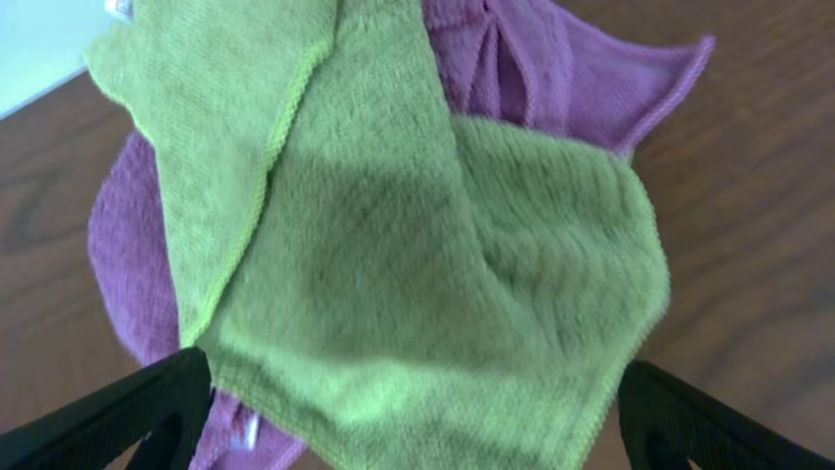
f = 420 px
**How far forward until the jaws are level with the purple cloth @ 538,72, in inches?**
4.0

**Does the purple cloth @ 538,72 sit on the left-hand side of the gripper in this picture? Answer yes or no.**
No.

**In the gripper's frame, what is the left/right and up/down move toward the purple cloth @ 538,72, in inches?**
1.9 to the right; 2.4 up

